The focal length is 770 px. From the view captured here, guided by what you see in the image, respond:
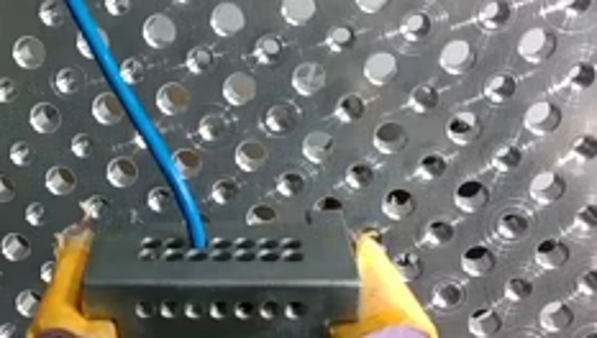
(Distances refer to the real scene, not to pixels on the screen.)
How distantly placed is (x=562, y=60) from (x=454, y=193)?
0.150 ft

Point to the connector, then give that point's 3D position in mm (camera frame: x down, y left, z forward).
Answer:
(221, 293), at (18, 11, 113)

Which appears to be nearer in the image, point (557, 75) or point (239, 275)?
point (239, 275)

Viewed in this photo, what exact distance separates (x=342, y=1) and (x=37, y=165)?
103mm

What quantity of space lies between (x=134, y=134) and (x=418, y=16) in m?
0.09

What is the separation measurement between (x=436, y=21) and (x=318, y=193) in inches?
2.30

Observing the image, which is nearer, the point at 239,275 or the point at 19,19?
the point at 239,275

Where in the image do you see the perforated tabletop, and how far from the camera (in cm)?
(562, 88), 21.8 cm

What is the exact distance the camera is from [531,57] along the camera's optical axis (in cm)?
21.6

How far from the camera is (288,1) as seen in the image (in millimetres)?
212

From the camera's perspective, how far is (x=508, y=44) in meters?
0.21

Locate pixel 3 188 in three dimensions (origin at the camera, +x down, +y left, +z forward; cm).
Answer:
(0.6, 9.3, 23.5)

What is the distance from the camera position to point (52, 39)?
21.8 cm

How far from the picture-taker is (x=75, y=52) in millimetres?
219

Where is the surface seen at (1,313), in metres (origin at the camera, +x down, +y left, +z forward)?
(0.048, 0.098, 0.246)

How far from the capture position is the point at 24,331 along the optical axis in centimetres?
24.7

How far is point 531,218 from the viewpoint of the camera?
22.9 centimetres

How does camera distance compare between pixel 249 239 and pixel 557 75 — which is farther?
pixel 557 75

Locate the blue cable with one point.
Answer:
[85, 24]

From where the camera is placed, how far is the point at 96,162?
22.9cm
